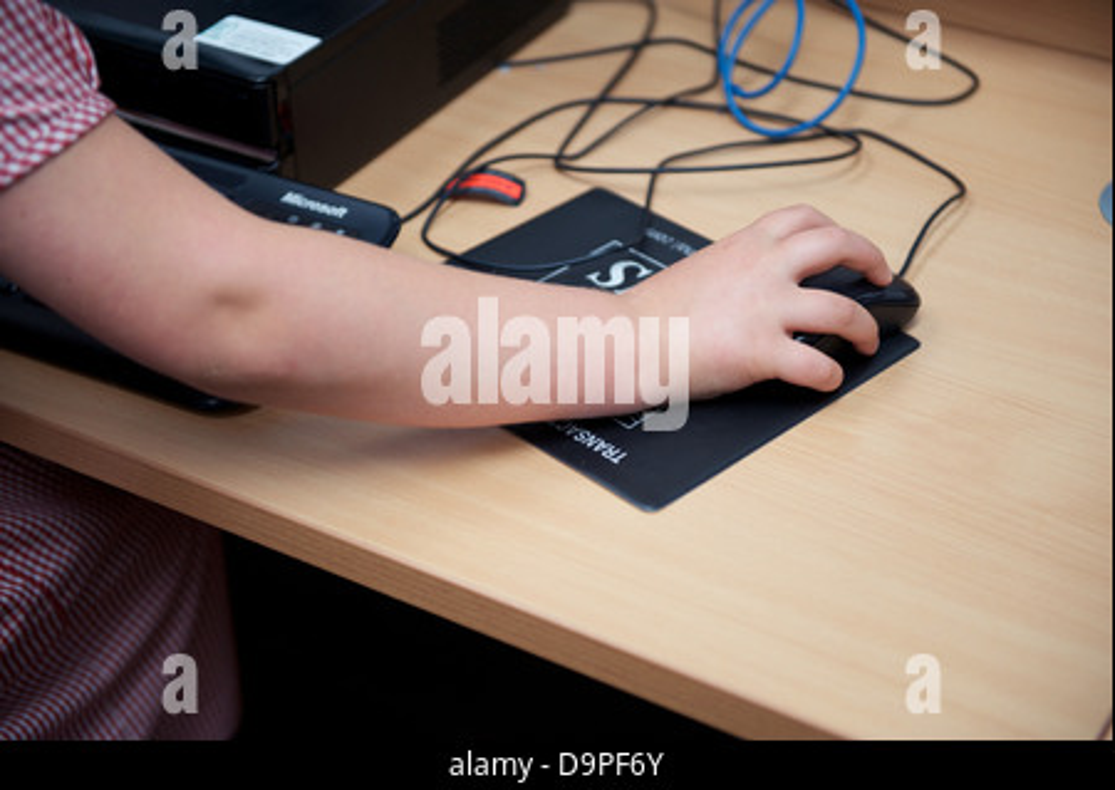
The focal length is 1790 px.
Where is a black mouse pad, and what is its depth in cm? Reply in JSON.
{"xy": [707, 419], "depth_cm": 100.8}
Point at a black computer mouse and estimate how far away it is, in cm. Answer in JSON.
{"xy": [870, 298], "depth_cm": 103.3}
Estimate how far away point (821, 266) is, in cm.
102.4
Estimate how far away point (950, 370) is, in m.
1.041
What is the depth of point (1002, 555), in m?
0.927
